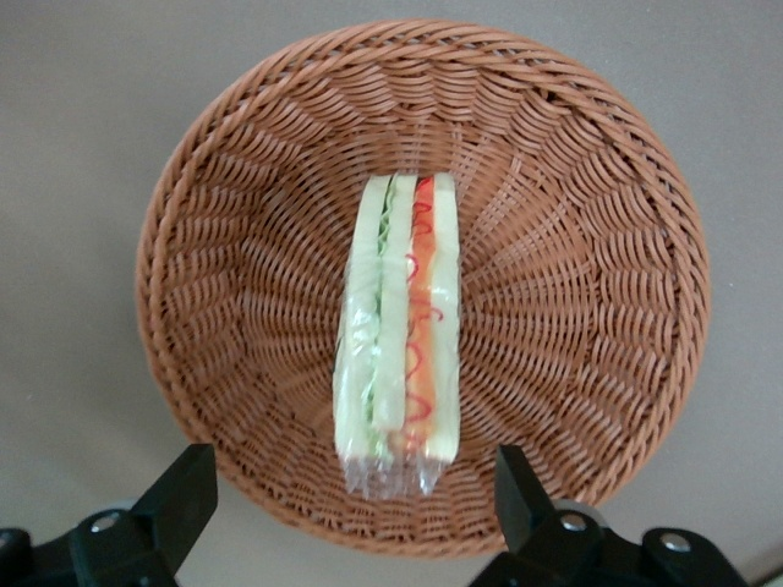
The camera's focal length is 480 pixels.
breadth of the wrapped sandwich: 5.2 centimeters.
